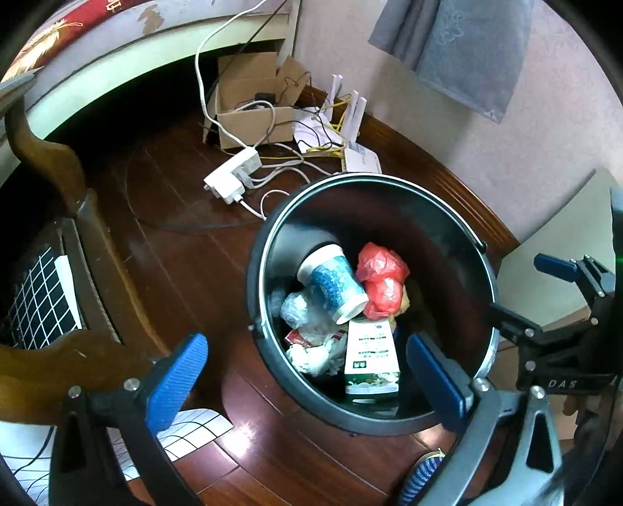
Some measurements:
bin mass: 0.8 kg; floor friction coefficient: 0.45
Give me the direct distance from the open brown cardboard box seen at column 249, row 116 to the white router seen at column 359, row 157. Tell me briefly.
I'd say 11.4 in.
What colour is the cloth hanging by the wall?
Greyish blue
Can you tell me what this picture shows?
A gripper with blue-padded jaws is over a round black bin holding a paper cup, a box and crumpled plastic, on a dark wooden floor near a chair and a tangle of cables.
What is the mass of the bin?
The bin's mass is 0.8 kg.
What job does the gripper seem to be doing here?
It seems to be handling a trash bin or the rubbish inside it.
